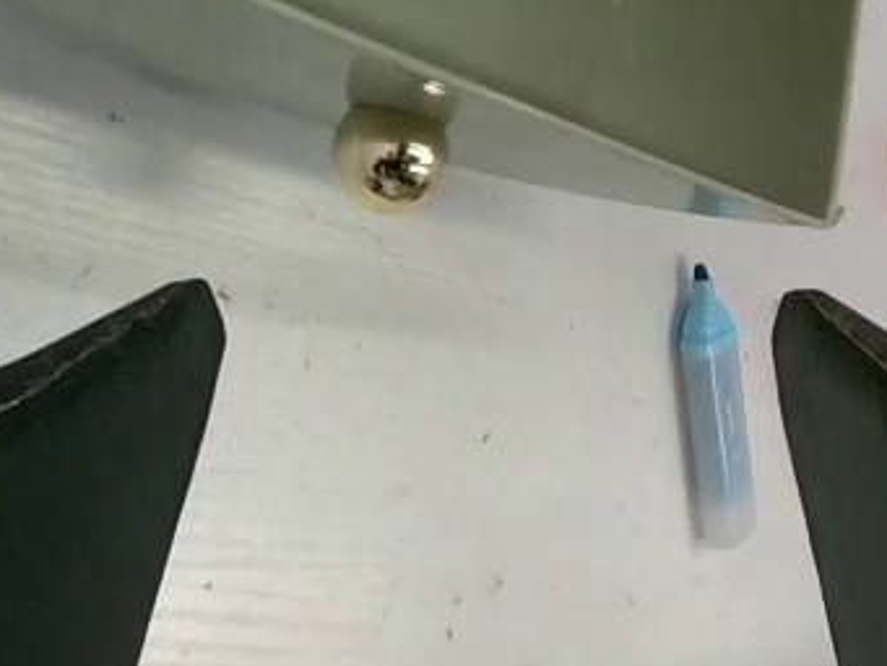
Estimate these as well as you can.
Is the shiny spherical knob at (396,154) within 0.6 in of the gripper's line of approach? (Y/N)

N

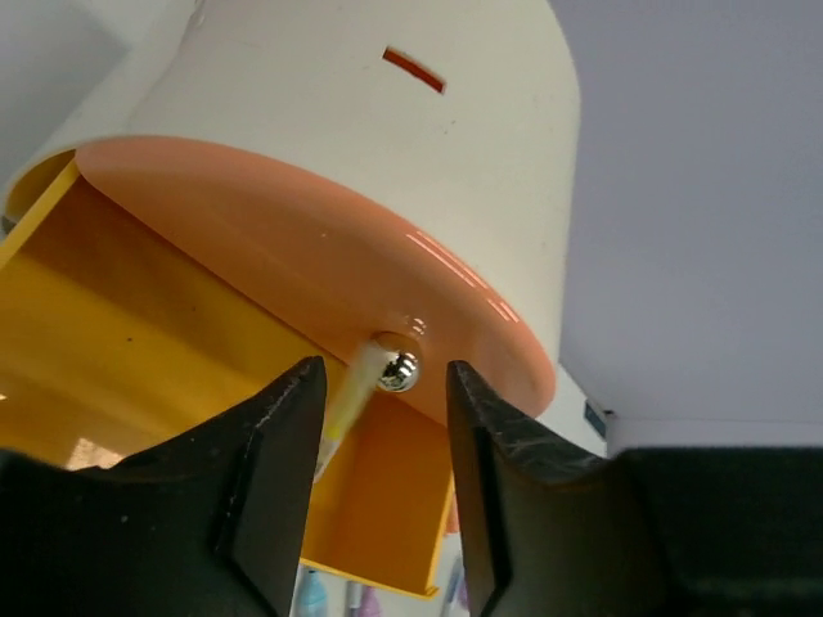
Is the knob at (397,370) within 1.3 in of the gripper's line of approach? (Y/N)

Y

